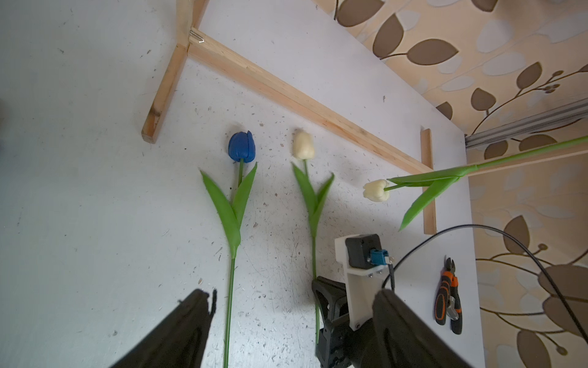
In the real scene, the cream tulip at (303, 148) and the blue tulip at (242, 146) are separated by 12 cm, point to point.
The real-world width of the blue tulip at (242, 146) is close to 4 cm.
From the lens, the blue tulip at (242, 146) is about 28 cm away.
